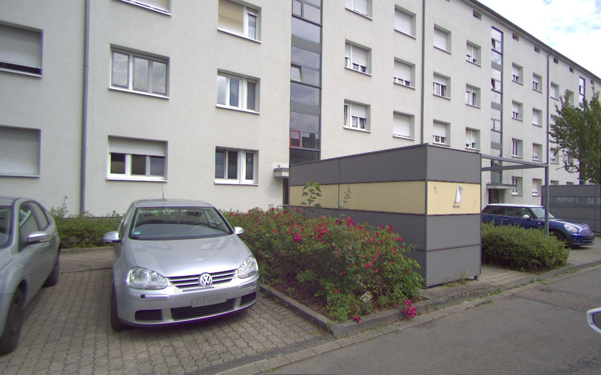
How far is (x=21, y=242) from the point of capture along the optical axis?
143 inches

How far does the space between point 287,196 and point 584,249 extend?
30.8ft

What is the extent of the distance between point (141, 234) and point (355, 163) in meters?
4.18

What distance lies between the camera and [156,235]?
5403 millimetres

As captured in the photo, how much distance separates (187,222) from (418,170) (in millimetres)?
4575

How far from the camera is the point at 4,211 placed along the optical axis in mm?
3859

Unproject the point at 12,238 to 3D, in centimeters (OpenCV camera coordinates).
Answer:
(-325, 53, 345)

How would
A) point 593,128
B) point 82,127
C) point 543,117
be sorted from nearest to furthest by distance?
point 82,127 → point 593,128 → point 543,117

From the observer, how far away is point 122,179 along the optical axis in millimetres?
9867

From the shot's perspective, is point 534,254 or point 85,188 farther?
point 85,188

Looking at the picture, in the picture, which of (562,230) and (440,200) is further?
(562,230)

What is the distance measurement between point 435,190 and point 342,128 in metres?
10.0

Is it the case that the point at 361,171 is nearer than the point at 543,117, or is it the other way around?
the point at 361,171

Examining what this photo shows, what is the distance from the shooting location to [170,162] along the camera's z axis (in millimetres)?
10656

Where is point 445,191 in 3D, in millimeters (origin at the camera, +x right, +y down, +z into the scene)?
(2433, 30, 5267)

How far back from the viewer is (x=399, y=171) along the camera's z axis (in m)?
5.35

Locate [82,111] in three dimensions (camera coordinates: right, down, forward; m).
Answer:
(-6.64, -2.27, 9.30)

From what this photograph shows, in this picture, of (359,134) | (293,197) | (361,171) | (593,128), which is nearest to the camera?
(361,171)

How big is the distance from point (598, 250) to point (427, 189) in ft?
27.4

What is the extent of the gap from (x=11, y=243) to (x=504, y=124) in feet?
89.7

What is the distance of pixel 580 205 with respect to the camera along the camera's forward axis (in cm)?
1576

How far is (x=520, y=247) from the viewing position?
21.5 ft

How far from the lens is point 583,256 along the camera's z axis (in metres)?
8.29
